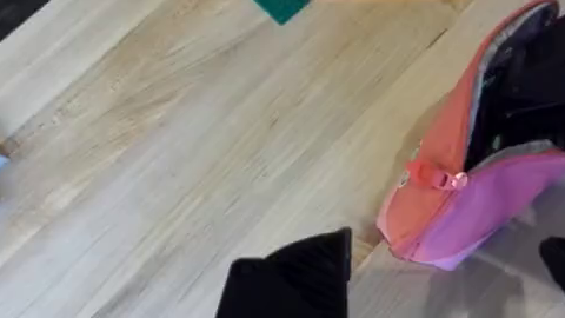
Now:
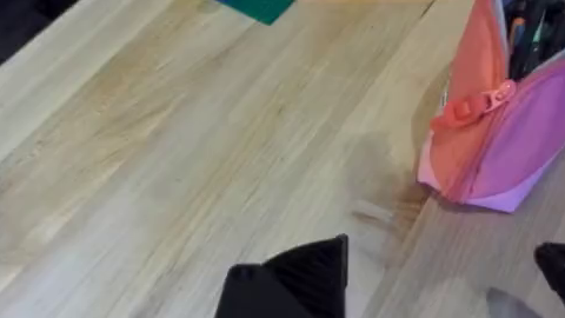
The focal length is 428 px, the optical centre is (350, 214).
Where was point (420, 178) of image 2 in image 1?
[378, 224]
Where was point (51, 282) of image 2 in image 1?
[62, 245]
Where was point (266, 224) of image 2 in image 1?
[241, 233]
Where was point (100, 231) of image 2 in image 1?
[104, 209]
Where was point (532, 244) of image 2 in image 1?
[454, 301]
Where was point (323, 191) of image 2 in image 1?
[294, 213]
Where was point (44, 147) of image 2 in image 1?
[63, 116]
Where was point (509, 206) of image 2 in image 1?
[443, 266]
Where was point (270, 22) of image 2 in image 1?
[282, 22]
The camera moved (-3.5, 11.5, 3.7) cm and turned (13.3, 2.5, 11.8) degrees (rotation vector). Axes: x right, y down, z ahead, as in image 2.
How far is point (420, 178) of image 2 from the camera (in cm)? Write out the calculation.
Match in image 1: (378, 224)
Lens distortion: small
Corrected for the turn = (378, 224) rotated by (-13.3, -2.5, -11.8) degrees = (372, 321)
Parallax in y = 321 - 178 = 143 px
Pixels from centre = 321 - 214 = 107 px
Depth = (focal length * move down - pixels from centre * move ahead) / parallax = (428 * 11.5 - 107 * 3.7) / 143 = (4922 - 395.9) / 143 = 4526.1 / 143 = 31.7 cm
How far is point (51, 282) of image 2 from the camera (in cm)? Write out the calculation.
Match in image 1: (62, 245)
Lens distortion: small
Corrected for the turn = (62, 245) rotated by (-13.3, -2.5, -11.8) degrees = (39, 418)
Parallax in y = 418 - 282 = 136 px
Pixels from centre = 418 - 214 = 204 px
Depth = (focal length * move down - pixels from centre * move ahead) / parallax = (428 * 11.5 - 204 * 3.7) / 136 = (4922 - 754.8) / 136 = 4167.2 / 136 = 30.6 cm
